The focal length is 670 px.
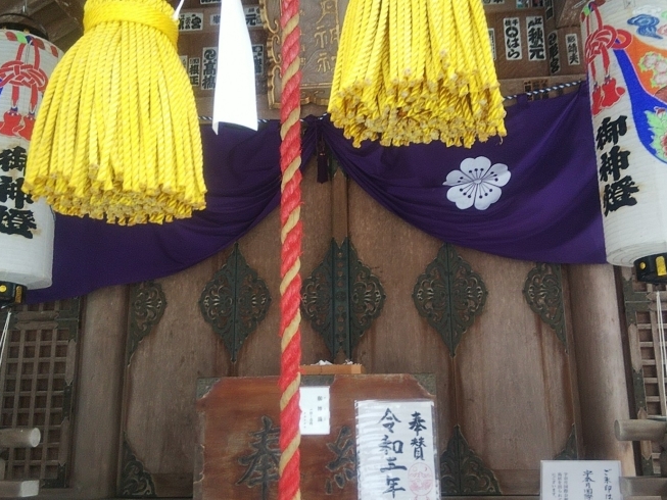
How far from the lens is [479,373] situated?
3540 mm

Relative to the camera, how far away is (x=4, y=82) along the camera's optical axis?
3122 millimetres

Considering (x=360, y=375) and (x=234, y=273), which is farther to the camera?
(x=234, y=273)

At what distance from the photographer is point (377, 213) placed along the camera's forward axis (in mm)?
3822

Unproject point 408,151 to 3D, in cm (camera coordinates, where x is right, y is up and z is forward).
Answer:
(40, 53, 360)

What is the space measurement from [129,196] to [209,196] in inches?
71.4

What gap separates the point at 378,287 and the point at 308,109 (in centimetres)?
110

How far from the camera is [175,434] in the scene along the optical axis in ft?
11.9

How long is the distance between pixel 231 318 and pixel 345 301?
650 millimetres

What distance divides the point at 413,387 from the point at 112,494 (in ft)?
5.75

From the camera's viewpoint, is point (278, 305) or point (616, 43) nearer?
point (616, 43)

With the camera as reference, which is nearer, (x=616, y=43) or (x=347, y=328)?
(x=616, y=43)

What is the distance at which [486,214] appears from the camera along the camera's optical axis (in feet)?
11.4

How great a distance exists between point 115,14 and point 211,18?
2420mm

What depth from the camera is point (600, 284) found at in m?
3.48

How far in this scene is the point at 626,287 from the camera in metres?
3.55

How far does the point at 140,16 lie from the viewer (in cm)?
183

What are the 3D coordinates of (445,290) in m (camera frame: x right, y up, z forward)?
(0.61, -0.22, 3.66)

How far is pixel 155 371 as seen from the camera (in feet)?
12.2

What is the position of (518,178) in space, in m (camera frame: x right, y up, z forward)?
(0.95, 0.37, 3.47)

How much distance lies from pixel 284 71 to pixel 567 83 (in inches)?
108
